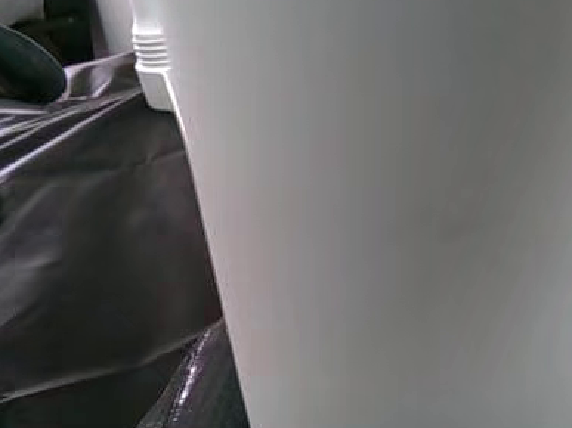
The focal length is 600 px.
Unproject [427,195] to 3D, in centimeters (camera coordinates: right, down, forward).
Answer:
(1.2, -0.2, 4.8)

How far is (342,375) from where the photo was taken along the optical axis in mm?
52

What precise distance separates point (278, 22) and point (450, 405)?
3.5 centimetres

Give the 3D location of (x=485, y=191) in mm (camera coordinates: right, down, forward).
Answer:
(16, -2, 48)

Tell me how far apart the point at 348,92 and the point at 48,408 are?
6.86 inches

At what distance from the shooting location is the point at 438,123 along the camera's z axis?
0.151ft

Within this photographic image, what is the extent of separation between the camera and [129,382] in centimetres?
19.3

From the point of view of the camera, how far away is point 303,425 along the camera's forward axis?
0.055 metres

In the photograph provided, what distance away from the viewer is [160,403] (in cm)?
6.7

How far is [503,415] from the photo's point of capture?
5.1 centimetres

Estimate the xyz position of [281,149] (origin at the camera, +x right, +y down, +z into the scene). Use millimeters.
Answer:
(0, -5, 51)

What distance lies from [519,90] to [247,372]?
3.6 cm

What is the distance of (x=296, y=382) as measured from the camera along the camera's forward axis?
0.054 metres

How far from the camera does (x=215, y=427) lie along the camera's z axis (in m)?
0.060

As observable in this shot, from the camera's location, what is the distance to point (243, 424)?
0.061 m
